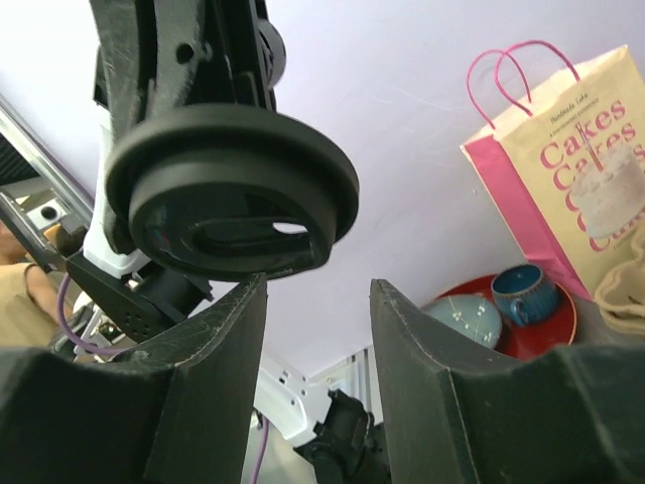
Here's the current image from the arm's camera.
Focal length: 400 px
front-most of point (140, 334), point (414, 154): point (140, 334)
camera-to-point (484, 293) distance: 0.69 m
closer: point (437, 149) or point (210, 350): point (210, 350)
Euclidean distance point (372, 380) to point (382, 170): 0.37 m
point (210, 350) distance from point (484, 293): 0.69 m
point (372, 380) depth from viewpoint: 0.71 m
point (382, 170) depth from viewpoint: 0.67 m
